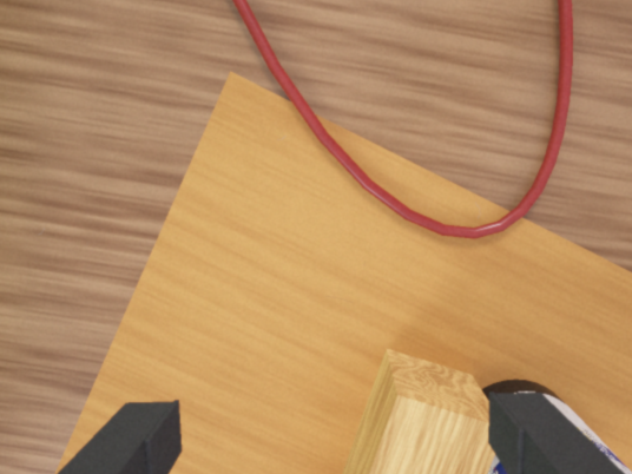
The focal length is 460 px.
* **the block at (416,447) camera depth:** 201 millimetres
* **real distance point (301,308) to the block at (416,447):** 91 millimetres
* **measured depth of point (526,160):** 234 millimetres
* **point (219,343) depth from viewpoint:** 257 millimetres
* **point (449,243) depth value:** 241 millimetres
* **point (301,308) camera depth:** 251 millimetres
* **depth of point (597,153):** 232 millimetres
